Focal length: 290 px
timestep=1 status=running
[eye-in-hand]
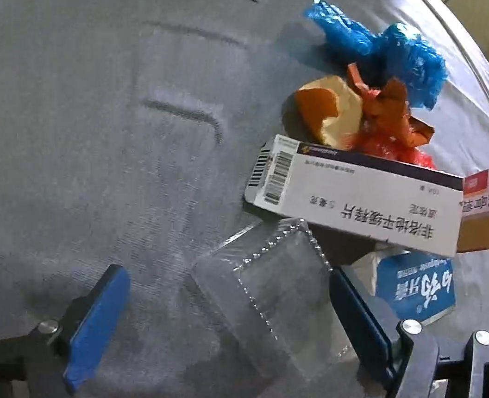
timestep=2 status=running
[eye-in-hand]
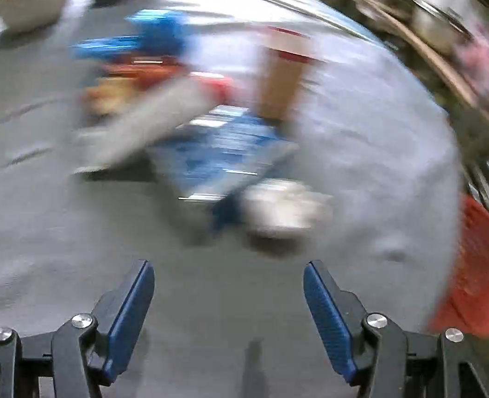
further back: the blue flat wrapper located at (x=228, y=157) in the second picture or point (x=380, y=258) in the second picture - point (x=380, y=258) in the second picture
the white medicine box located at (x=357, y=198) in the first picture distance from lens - 14 centimeters
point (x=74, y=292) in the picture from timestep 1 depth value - 12 centimeters
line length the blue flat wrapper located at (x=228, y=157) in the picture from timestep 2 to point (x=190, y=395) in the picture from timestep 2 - 16 centimeters
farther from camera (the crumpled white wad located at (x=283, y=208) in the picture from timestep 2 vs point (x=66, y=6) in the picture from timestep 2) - point (x=66, y=6) in the picture from timestep 2
